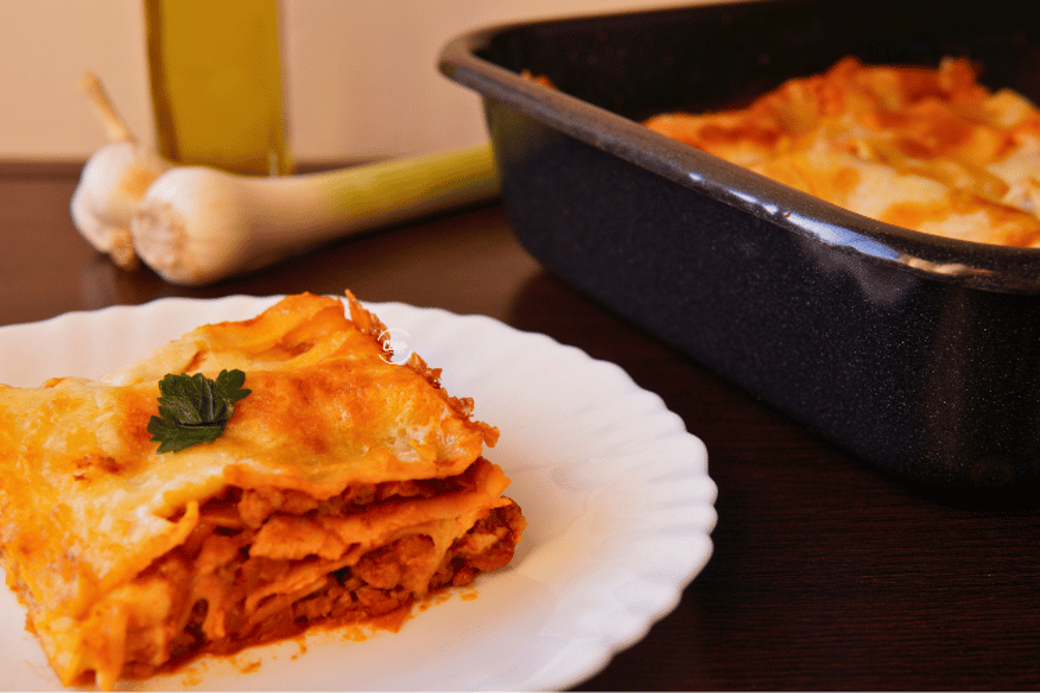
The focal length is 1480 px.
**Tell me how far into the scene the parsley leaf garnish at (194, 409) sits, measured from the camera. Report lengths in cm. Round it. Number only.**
40

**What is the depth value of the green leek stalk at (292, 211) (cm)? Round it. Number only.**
60

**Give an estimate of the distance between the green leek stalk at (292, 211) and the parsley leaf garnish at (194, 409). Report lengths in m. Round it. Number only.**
0.21

